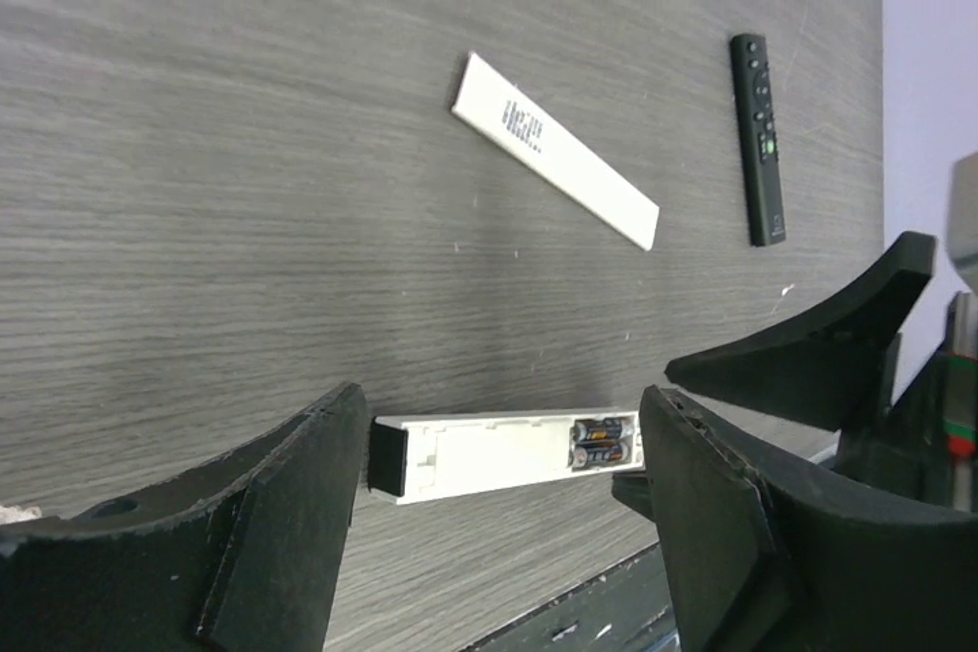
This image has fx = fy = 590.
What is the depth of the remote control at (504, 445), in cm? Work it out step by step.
Real size ≈ 3.0 cm
Endpoints: (504, 413), (506, 487)
Size in the image = √((506 − 504)² + (487 − 413)²) = 74 px
Distance from the camera = focal length × real size / size in the image = 590 × 3.0 / 74 = 23.9 cm
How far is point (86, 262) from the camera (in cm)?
16.1
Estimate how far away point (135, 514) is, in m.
0.070
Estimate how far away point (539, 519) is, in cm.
28.7
